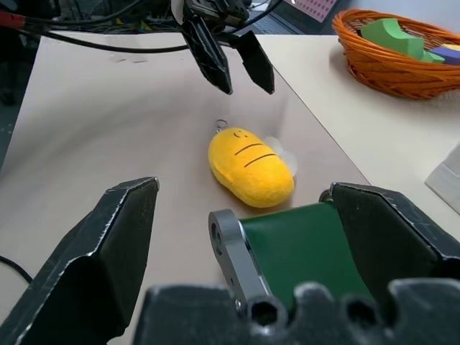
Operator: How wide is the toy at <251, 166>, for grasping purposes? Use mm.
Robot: Best guess: 62 millimetres.
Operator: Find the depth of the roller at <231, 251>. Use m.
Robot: Estimated at 0.179 metres.
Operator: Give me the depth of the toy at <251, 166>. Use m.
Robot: Its depth is about 0.266 metres.
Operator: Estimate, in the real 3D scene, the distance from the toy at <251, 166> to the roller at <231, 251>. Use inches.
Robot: ~4.1 inches
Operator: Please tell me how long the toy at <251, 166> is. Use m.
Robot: It measures roughly 0.099 metres.
